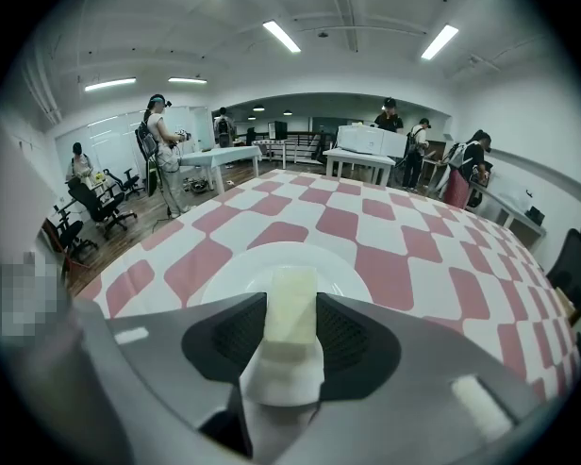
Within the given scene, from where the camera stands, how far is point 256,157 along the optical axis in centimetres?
179.7

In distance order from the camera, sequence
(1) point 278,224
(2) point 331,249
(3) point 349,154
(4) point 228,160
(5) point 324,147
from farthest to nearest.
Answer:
(5) point 324,147, (4) point 228,160, (3) point 349,154, (1) point 278,224, (2) point 331,249

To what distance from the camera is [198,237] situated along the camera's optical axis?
207 mm

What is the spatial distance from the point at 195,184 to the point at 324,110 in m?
4.739

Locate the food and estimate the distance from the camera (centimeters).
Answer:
(294, 279), 10.8 centimeters

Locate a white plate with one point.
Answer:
(222, 277)

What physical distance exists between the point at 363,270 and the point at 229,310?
146mm

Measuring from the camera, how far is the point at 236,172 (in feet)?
11.817

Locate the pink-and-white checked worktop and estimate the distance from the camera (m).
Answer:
(388, 224), 0.225 m

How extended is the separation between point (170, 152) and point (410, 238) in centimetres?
210.8

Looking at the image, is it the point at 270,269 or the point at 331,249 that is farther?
the point at 331,249

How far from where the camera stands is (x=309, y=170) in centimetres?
357.2

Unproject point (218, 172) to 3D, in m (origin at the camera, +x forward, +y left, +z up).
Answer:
(1.322, 0.753, 0.622)

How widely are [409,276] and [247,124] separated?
6.688 metres

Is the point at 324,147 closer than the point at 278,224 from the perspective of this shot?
No

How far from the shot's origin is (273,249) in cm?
17.2

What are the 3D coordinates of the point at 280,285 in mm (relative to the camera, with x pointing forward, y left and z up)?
(106, 8, -41)

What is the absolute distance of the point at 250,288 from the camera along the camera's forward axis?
0.134 metres

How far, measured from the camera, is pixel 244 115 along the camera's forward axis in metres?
4.588

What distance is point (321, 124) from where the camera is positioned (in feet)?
14.216
